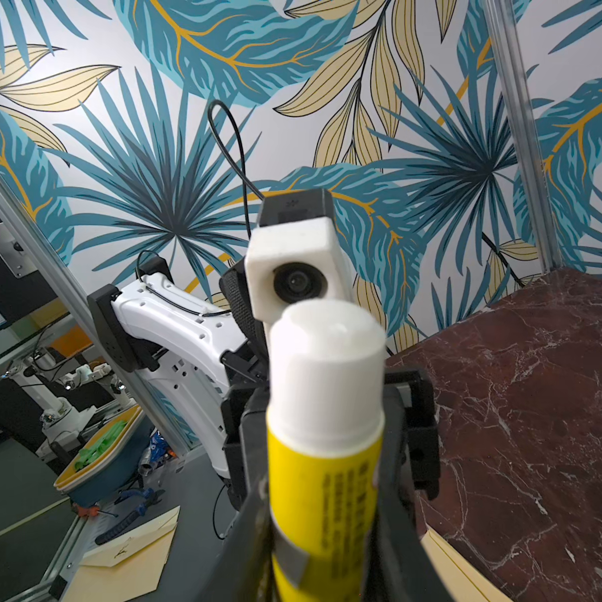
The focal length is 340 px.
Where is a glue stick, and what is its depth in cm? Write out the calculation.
Pixel: (335, 483)
Endpoints: (268, 449), (379, 452)
Apparent size = √((379 − 268)² + (452 − 449)²) = 111 px
Actual size ≈ 2.2 cm
Depth = focal length × actual size / apparent size = 340 × 2.2 / 111 = 6.7 cm
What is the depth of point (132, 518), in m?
0.73
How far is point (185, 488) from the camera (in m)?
0.75
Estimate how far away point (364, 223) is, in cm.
76.7
